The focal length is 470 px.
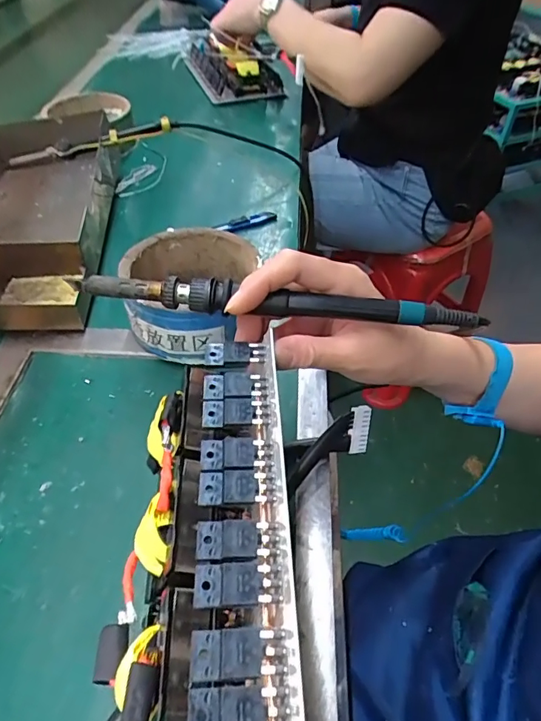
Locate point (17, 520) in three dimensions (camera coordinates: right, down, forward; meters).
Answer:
(-0.175, 0.111, 0.327)

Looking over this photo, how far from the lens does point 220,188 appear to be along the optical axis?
65.1 cm

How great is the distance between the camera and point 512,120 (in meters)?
1.788

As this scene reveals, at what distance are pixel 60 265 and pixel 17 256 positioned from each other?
37 mm

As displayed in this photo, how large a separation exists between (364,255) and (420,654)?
0.899 metres

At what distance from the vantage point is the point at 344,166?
3.296 ft

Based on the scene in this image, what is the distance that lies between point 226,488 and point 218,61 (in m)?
0.893

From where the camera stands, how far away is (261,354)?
0.258 meters

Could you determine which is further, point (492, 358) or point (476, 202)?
point (476, 202)

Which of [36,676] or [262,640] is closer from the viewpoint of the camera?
[262,640]

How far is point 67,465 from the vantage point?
0.358m

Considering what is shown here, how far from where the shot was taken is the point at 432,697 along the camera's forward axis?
0.334 metres

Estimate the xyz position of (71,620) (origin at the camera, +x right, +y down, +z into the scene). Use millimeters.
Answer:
(-121, 157, 286)

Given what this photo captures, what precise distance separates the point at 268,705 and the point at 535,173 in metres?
2.281

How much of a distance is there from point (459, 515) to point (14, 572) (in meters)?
1.117

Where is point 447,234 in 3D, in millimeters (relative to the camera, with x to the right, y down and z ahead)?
(380, -271, 1017)

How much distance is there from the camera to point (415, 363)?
0.304 meters

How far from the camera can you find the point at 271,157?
2.147 feet

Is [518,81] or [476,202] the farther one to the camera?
[518,81]

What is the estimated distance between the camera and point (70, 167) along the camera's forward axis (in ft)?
2.025

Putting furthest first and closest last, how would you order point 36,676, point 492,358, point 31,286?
point 31,286 > point 492,358 > point 36,676

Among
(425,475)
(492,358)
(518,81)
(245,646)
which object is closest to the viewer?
(245,646)

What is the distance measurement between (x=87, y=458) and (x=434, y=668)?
11.74 inches
